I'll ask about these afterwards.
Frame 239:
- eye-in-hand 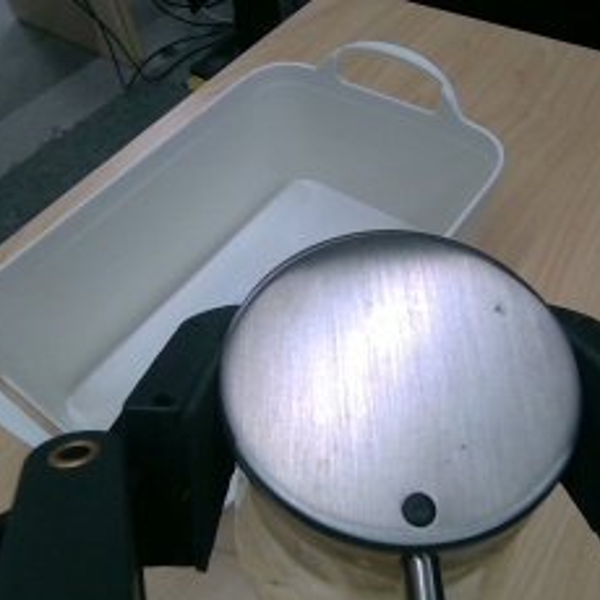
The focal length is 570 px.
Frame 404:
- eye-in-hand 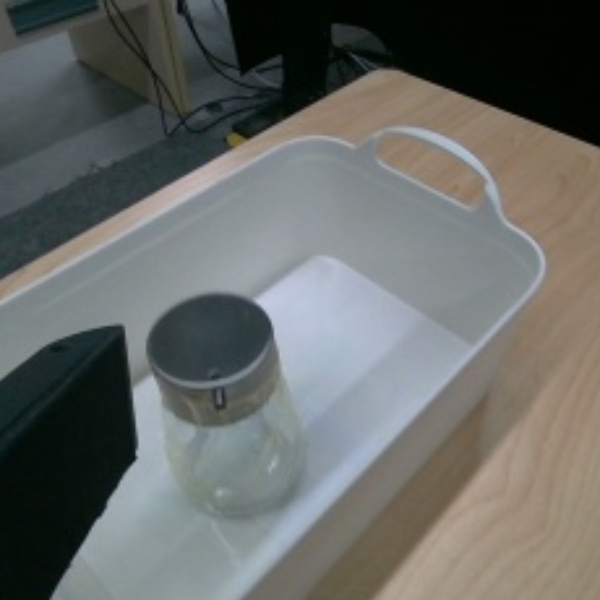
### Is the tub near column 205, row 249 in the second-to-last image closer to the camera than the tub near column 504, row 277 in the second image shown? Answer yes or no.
No

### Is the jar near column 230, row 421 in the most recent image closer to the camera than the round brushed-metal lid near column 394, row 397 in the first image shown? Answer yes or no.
No

